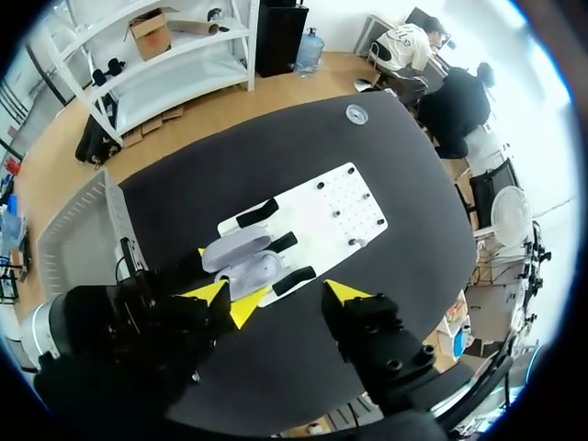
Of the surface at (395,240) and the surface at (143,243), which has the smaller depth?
The surface at (143,243).

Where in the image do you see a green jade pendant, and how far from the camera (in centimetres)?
I don't see a green jade pendant.

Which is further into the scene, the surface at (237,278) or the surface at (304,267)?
The surface at (304,267).

